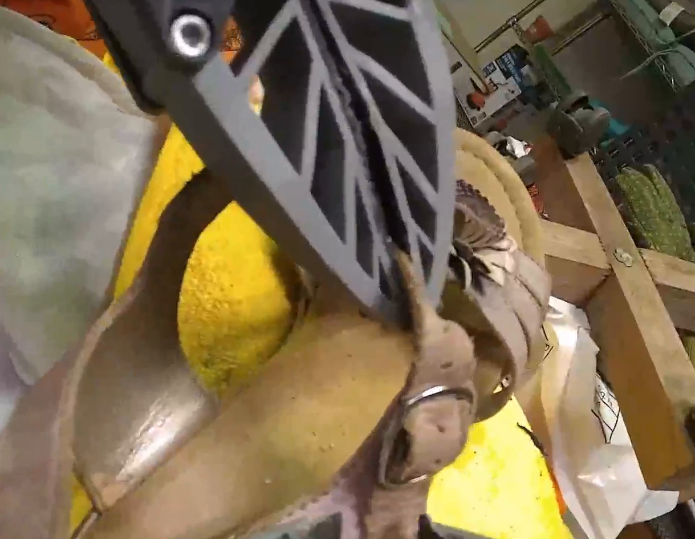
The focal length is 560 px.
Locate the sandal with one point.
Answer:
(162,420)

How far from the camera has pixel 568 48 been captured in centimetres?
243.4

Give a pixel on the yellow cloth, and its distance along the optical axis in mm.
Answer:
(231, 287), 190 mm

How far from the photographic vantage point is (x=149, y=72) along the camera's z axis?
9.2 centimetres

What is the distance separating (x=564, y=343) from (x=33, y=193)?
0.317 meters

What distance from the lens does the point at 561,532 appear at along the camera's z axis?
0.292 m

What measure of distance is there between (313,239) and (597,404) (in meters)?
0.331

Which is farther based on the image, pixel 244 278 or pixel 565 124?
pixel 565 124

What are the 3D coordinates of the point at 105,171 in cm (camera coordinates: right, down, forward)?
(-8.0, -3.4, 18.7)

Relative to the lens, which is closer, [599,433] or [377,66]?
[377,66]

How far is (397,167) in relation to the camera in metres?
0.120

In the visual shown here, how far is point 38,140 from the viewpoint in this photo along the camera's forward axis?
0.175m

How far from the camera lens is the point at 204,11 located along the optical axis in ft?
0.288

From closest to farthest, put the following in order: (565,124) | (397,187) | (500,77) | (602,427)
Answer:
(397,187)
(602,427)
(565,124)
(500,77)

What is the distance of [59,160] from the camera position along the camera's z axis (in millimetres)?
177

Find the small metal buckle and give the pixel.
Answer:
(426,396)

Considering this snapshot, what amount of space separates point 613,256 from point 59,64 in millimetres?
351

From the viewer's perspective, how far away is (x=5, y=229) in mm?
153

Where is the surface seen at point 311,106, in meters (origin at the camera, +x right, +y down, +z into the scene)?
(-0.007, -0.031, 0.109)

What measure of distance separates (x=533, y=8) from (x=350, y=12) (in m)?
2.712
